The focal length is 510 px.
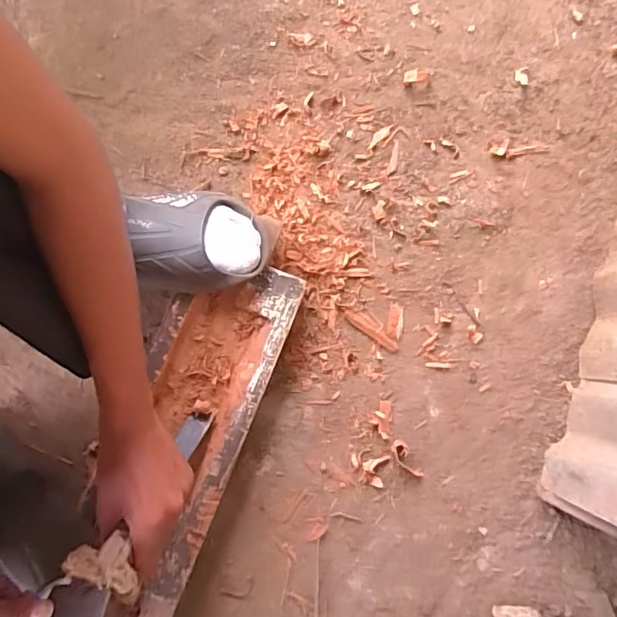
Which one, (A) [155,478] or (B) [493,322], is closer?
(A) [155,478]

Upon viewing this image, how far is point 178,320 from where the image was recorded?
56.6cm

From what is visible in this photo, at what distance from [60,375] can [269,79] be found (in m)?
0.471

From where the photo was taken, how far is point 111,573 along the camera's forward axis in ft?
1.422

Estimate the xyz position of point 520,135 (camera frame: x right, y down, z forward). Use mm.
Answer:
(283, -235, 691)

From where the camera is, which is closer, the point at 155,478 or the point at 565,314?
the point at 155,478

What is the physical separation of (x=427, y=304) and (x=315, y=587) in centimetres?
34.4

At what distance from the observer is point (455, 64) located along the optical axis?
2.263ft

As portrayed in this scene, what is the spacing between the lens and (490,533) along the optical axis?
64.7 centimetres

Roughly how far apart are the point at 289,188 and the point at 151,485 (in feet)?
1.262

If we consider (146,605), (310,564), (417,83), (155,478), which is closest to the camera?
(155,478)

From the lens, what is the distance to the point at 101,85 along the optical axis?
0.634 meters

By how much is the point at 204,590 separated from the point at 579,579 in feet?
1.379

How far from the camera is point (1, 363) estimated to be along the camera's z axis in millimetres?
602

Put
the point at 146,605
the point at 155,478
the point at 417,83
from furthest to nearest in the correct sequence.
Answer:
the point at 417,83
the point at 146,605
the point at 155,478

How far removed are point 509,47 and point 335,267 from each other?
397mm

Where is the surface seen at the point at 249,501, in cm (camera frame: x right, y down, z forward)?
(-7.1, 21.8, 62.0)

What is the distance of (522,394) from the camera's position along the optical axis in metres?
0.660

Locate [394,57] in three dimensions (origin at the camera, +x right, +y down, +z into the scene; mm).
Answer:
(118, -350, 687)

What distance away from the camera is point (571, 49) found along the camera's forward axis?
70.2 centimetres

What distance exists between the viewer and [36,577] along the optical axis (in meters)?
0.468

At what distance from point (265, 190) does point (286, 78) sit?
0.550 feet

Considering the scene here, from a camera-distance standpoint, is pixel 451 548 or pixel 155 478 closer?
pixel 155 478
